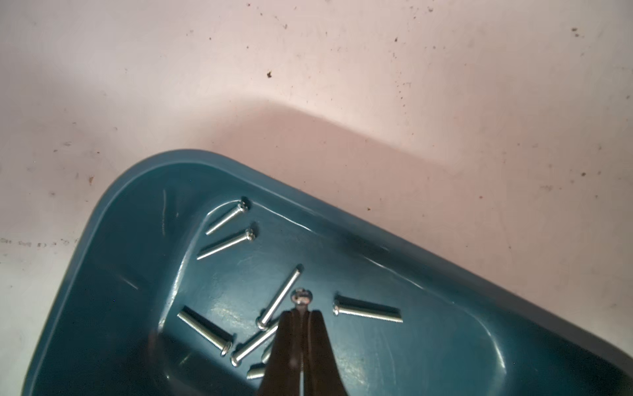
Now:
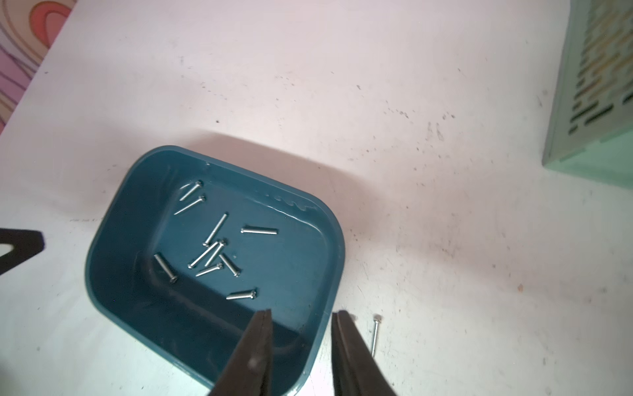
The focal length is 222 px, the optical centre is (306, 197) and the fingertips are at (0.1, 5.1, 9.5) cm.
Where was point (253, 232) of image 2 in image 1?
[357, 315]
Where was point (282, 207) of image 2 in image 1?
[407, 271]
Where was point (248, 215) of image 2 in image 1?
[342, 276]
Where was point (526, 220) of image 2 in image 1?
out of view
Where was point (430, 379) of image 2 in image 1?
out of view
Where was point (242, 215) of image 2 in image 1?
[330, 276]
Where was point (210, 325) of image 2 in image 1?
out of view
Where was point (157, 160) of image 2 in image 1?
[158, 179]
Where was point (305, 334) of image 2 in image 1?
out of view
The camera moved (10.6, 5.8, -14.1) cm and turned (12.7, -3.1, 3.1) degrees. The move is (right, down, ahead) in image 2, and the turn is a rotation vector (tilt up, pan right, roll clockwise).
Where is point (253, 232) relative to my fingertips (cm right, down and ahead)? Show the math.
In image 1: (357, 315)
Lens distortion: small
Without the rotation = (357, 315) rotated by (-12.7, 3.1, -3.1) degrees = (388, 387)
Disparity in y = 387 - 232 = 155 px
Pixels from centre = 387 - 197 = 190 px
Depth = (focal length × move down - pixels from centre × move ahead) / disparity = (222 × 5.8 - 190 × (-14.1)) / 155 = (1287.6 - (-2679)) / 155 = 3966.6 / 155 = 25.6 cm
Right of the camera ≈ -6.1 cm
Down from the camera ≈ 3.7 cm
Offset = (right, down, depth) - fingertips = (-6.1, 3.7, 25.6) - (0.1, 5.1, 9.5) = (-6.2, -1.4, 16.1) cm
Is that point where the fingertips would close? no
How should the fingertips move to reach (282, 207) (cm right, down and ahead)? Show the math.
In image 1: (407, 271)
Lens distortion: small
Without the rotation = (407, 271) rotated by (-12.7, 3.1, -3.1) degrees = (440, 327)
Disparity in x = 440 - 282 = 158 px
Pixels from centre = 440 - 306 = 134 px
Depth = (focal length × move right - pixels from centre × move ahead) / disparity = (222 × 10.6 - 134 × (-14.1)) / 158 = (2353.2 - (-1889.4)) / 158 = 4242.6 / 158 = 26.9 cm
Right of the camera = (x - centre x) × depth / focal length = (282 - 306) × 26.9 / 222 = -2.9 cm
Down from the camera = (y - centre y) × depth / focal length = (207 - 197) × 26.9 / 222 = 1.2 cm
Offset = (right, down, depth) - fingertips = (-2.9, 1.2, 26.9) - (0.1, 5.1, 9.5) = (-3.0, -3.9, 17.4) cm
Is that point where the fingertips would close? no
